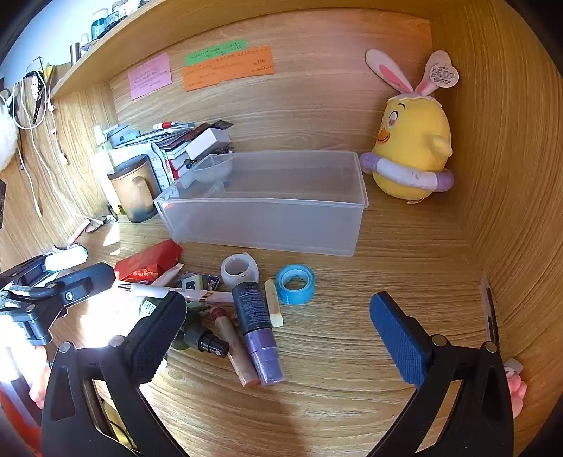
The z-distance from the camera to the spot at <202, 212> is 249mm.
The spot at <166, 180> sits 404mm from the camera.
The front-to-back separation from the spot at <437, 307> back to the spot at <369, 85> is 143mm.
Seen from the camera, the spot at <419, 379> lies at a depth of 50mm.
